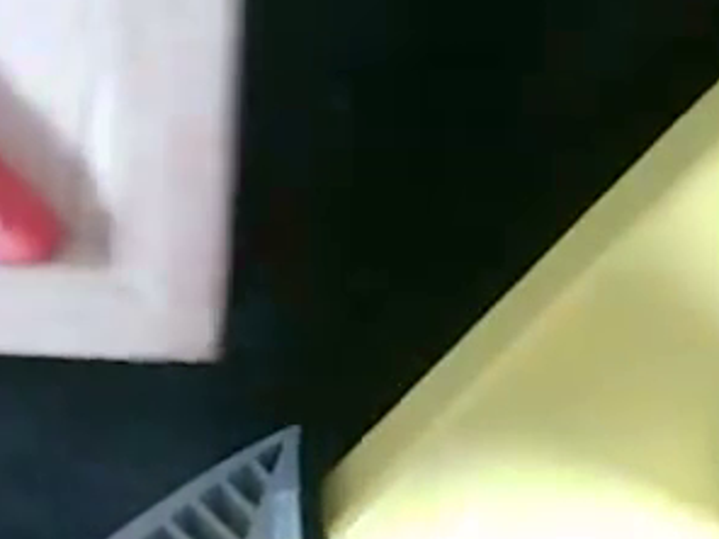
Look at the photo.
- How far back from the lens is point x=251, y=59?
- 11.7cm
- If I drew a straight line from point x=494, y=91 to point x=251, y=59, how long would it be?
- 2.6cm
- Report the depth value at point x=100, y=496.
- 13.3cm
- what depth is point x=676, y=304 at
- 12.2cm
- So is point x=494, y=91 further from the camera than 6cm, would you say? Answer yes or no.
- Yes
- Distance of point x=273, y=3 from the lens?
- 11.5cm
